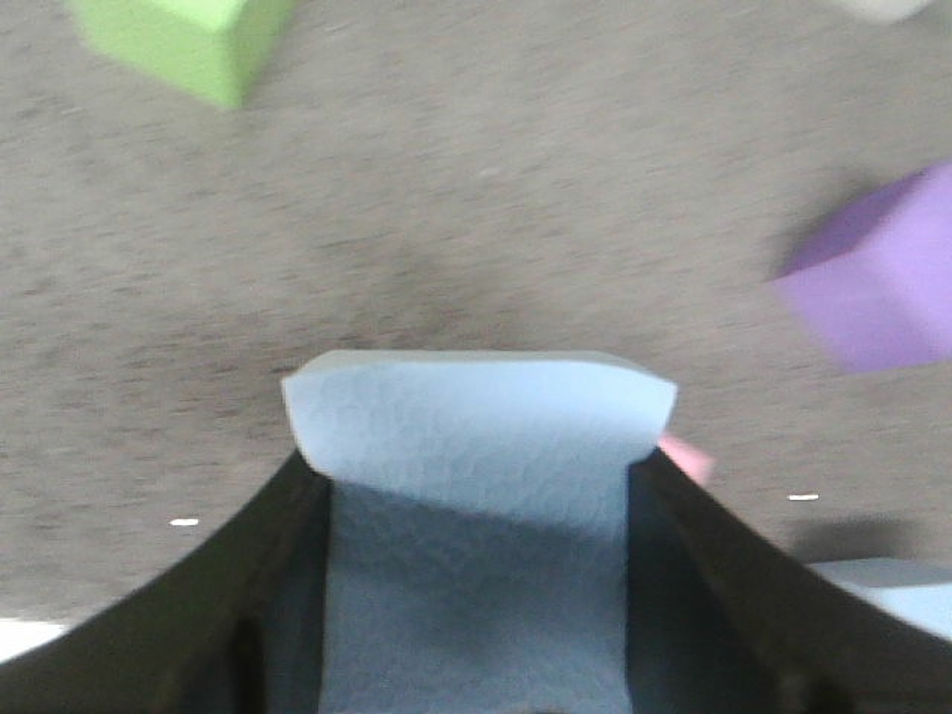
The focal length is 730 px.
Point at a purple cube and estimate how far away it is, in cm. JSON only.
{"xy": [867, 283], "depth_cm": 30.0}
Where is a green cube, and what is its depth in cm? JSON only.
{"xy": [203, 45], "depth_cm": 25.3}
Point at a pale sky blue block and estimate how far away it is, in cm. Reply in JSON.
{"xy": [478, 464], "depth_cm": 10.5}
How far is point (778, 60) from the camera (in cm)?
36.7
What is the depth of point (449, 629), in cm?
10.5
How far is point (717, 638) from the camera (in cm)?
7.6
